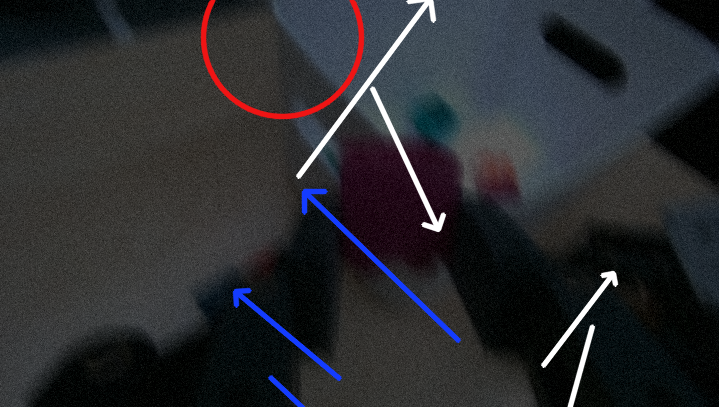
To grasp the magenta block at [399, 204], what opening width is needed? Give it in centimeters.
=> 3.0 cm
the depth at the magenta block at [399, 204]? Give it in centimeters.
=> 9.5 cm
